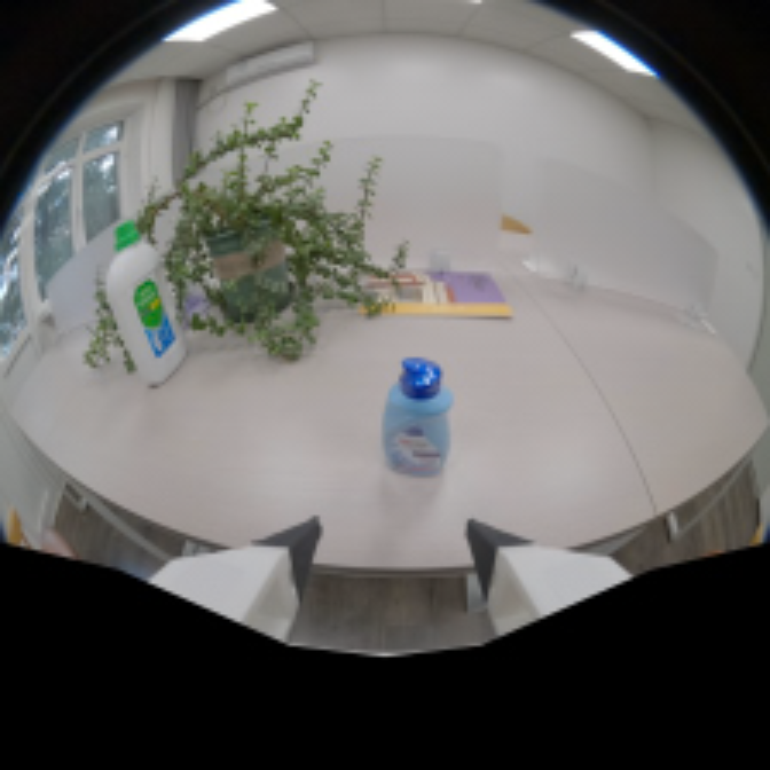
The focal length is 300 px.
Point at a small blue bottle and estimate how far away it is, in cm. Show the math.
Position in the image: (417, 417)
Opposite edges: (386, 415), (448, 419)
Span in the image = √((448 - 386)² + (419 - 415)²) = 62 px
Physical span ≈ 4.5 cm
Depth = focal length × physical span / span in the image = 300 × 4.5 / 62 = 21.8 cm
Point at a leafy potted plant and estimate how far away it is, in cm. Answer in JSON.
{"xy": [259, 242], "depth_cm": 37.2}
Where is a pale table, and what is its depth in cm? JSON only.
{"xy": [568, 431], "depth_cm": 28.0}
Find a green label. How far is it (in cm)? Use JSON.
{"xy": [146, 311], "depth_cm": 31.0}
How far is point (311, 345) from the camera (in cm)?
41.7
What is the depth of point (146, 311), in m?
0.310
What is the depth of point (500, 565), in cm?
8.6
